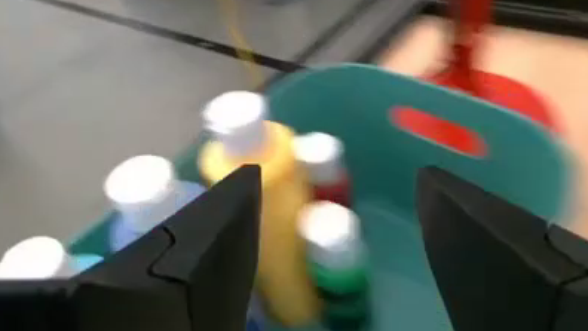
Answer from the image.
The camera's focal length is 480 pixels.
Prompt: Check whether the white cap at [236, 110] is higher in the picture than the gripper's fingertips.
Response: Yes.

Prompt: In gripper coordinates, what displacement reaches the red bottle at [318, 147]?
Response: Right 0.002 m, down 0.067 m, forward 0.168 m.

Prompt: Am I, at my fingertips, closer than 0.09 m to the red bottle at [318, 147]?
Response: No.

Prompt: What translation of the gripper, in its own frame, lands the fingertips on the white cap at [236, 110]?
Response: Left 0.040 m, down 0.027 m, forward 0.124 m.

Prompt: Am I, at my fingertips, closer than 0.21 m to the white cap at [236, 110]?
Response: Yes.

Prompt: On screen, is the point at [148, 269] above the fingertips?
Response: No.

